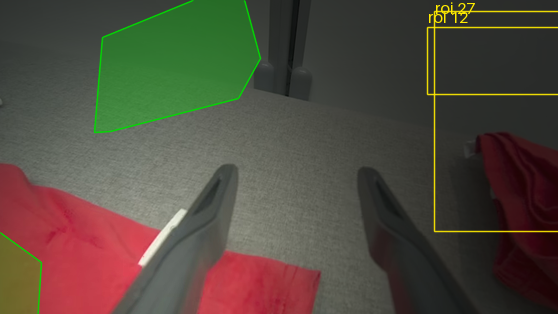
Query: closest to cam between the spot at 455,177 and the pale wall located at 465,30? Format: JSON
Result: {"value": "spot at 455,177"}
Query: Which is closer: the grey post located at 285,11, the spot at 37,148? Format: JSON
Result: {"value": "spot at 37,148"}
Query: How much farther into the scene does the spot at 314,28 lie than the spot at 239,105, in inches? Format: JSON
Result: {"value_in": 9.5}
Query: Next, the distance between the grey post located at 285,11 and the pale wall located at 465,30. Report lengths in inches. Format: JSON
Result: {"value_in": 11.2}
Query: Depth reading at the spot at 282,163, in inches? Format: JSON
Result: {"value_in": 8.3}
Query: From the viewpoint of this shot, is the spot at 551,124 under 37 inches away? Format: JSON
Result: {"value": true}
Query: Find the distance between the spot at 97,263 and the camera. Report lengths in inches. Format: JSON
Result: {"value_in": 5.6}
